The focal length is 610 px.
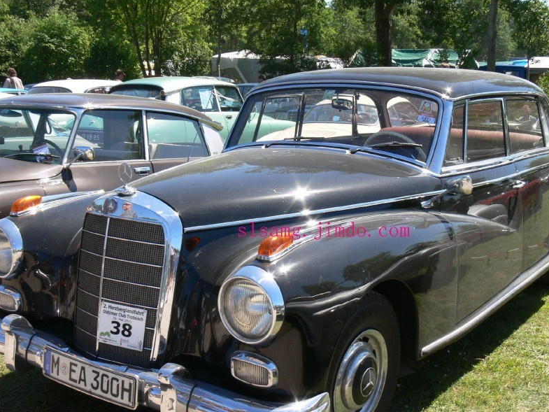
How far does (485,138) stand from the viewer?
3.98m

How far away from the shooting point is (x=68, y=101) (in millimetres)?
5396

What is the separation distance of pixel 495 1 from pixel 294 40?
11.3 m

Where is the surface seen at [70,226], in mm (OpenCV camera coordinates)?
(-1078, 108, 3305)

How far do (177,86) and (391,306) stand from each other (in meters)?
8.60

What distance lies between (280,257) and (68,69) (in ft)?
102

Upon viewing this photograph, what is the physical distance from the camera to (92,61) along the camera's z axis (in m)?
31.3

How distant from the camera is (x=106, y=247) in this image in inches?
115

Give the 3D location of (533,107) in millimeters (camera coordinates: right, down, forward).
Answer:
(2072, -788, 4821)

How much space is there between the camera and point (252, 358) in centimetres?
241

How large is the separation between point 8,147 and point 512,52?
65.5 m

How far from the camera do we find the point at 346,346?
2611mm

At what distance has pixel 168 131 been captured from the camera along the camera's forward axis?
6112 millimetres

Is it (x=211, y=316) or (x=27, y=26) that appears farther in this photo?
(x=27, y=26)

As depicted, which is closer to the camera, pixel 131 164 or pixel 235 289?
pixel 235 289

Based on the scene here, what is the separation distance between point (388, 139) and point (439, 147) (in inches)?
12.7

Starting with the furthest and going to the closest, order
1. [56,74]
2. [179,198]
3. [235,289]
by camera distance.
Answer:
[56,74], [179,198], [235,289]

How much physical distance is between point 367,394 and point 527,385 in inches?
53.0

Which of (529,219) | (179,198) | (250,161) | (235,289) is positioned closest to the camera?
(235,289)

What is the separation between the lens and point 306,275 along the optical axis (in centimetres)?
250

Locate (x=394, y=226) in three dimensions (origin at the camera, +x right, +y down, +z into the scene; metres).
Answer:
(0.59, 0.10, 3.00)

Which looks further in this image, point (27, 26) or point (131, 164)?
point (27, 26)

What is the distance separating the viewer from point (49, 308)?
317cm
